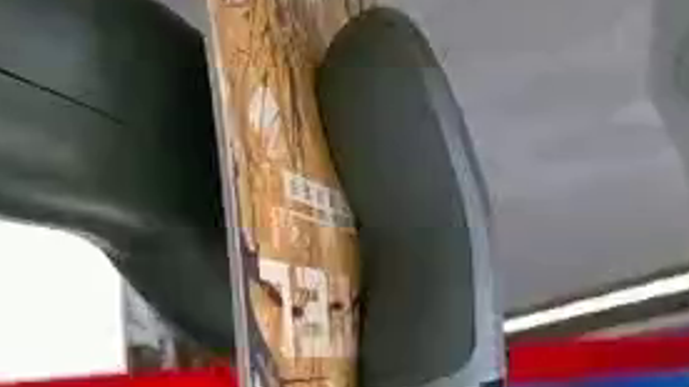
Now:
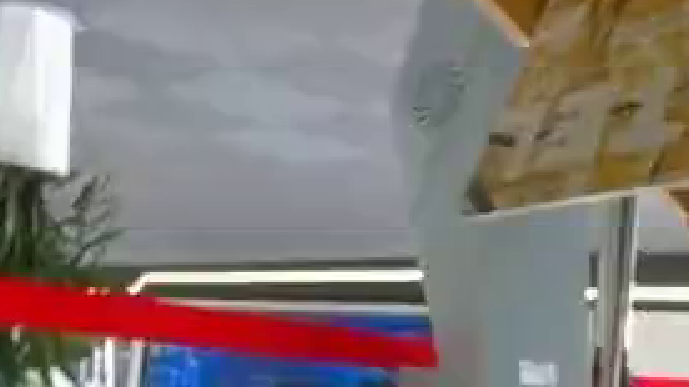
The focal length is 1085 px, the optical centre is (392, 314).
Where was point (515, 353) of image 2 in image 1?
out of view
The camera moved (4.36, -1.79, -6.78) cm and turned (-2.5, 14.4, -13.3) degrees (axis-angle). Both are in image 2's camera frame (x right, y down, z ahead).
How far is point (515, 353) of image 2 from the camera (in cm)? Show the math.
Same point in image 1: out of view, so can't triangulate
Depth ≈ 133.2 cm
